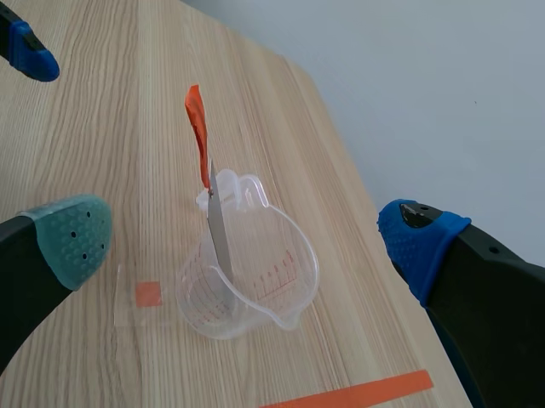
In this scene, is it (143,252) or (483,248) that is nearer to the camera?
(483,248)

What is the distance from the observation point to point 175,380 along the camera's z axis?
23.7 cm

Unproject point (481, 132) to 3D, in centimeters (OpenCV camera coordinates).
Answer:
(52.9, -18.3, 85.7)

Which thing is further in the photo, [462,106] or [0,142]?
[462,106]

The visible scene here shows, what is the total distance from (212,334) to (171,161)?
19.1 centimetres

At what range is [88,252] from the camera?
95 mm

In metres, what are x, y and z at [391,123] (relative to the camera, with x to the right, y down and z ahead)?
(0.324, -0.226, 0.951)

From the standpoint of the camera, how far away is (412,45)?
2.785 feet

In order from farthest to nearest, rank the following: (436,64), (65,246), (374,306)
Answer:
(436,64)
(374,306)
(65,246)

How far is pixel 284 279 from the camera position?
0.885ft

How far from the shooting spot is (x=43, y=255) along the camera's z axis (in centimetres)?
8.0

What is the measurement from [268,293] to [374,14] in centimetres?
84.5

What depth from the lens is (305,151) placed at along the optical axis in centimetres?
55.4

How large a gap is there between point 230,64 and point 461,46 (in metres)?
0.593

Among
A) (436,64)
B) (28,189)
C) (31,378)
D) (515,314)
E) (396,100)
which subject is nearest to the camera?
(515,314)

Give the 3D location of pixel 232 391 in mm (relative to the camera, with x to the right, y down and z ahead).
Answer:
(-35, 147, 256)

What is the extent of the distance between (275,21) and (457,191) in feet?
2.368

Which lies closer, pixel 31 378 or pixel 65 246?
pixel 65 246

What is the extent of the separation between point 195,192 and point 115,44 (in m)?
0.238

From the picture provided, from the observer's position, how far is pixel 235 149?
44.3cm

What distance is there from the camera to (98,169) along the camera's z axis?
0.302 meters

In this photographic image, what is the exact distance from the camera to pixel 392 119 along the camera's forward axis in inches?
37.21

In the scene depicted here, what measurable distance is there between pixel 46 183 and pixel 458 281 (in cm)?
29.8
